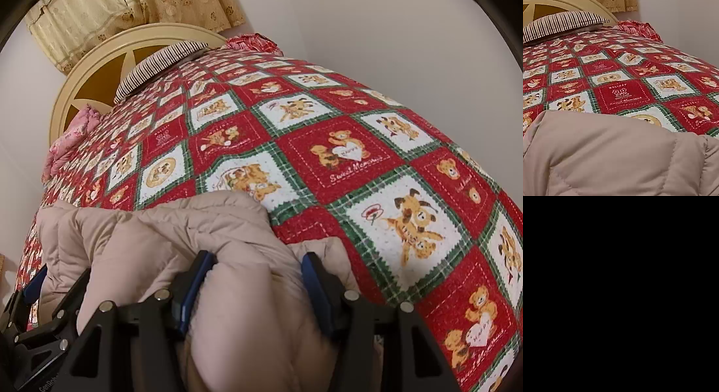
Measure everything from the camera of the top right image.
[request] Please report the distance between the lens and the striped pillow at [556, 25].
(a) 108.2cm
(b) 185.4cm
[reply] (a)
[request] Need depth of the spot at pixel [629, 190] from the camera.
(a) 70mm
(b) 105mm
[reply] (b)
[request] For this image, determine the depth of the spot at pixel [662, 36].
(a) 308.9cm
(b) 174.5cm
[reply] (b)
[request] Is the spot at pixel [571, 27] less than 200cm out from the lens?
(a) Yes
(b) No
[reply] (a)
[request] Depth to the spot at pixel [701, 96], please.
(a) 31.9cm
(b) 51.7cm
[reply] (a)
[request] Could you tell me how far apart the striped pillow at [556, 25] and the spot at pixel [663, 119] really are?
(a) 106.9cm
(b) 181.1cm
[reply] (a)
